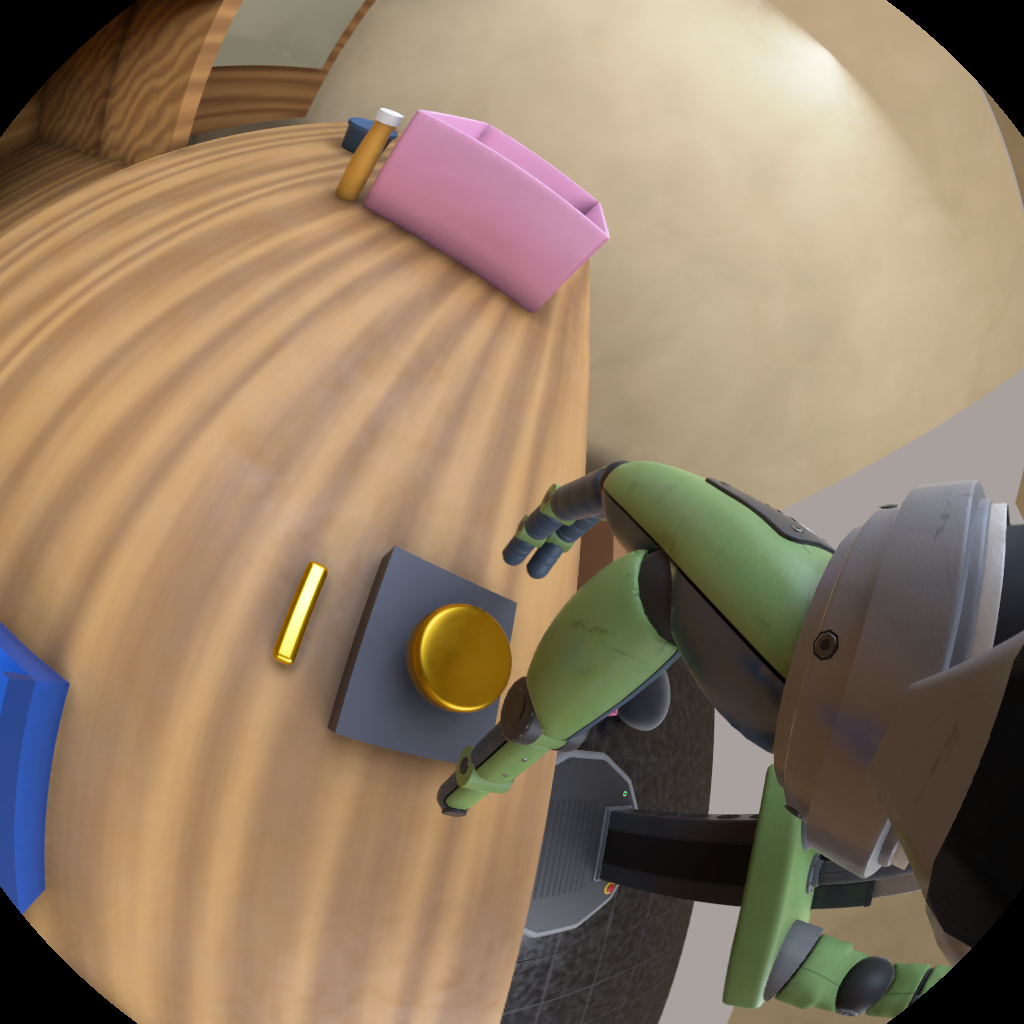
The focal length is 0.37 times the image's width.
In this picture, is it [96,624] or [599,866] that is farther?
[599,866]

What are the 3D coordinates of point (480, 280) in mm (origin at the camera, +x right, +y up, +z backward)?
(-43, 316, -455)

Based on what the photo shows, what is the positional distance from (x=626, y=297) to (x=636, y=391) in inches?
15.80

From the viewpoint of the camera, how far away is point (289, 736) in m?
0.152

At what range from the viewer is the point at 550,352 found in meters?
0.475

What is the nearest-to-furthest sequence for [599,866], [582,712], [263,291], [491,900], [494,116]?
[582,712] < [491,900] < [263,291] < [494,116] < [599,866]

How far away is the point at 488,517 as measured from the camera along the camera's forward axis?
29.8 cm

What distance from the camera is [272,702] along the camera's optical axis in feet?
0.509

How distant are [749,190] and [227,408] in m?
1.346

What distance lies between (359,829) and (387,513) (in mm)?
200

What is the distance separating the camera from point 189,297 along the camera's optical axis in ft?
0.638

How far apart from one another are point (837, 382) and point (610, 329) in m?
0.992

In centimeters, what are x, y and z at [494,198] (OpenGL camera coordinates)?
(-2.2, 38.5, -35.9)

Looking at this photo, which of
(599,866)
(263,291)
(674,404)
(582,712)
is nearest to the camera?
(582,712)

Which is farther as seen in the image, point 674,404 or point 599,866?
point 674,404

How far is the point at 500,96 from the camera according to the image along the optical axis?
60.9 centimetres

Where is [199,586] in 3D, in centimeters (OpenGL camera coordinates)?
(-16.7, -4.0, -15.4)

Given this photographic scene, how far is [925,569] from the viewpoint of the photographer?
24mm

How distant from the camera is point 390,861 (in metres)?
0.146

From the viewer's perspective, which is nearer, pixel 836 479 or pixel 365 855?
pixel 365 855

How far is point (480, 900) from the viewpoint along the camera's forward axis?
6.17 inches

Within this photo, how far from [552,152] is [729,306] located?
29.84 inches

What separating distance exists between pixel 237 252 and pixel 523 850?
21.66 inches
